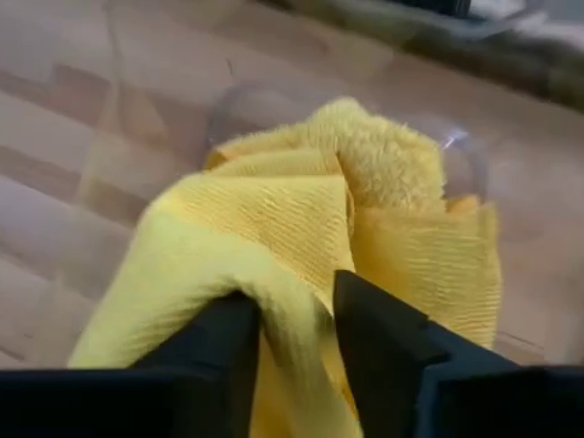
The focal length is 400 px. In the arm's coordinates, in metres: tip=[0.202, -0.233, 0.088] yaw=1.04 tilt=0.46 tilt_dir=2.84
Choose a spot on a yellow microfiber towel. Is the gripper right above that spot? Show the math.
Yellow microfiber towel: at (312, 201)
Where the gripper would land: (302, 287)
Gap right in the picture ≈ 0.003 m
Gap up in the picture ≈ 0.026 m
Picture right, in the arm's axes = (cos(yaw), sin(yaw)) = (cos(1.04), sin(1.04)) = (0.506, 0.862)
Picture up, in the arm's axes = (-sin(yaw), cos(yaw)) = (-0.862, 0.506)
Move = gap right × picture right + gap up × picture up = 0.003 × (0.506, 0.862) + 0.026 × (-0.862, 0.506) = (-0.021, 0.016) m
Goal = tip + move = (0.202, -0.233) + (-0.021, 0.016) = (0.181, -0.217) m
Distance to move = √((-0.021)² + 0.016²) = 0.026 m
Lined up (within 0.02 m)? 0.026 ≥ 0.02, so no
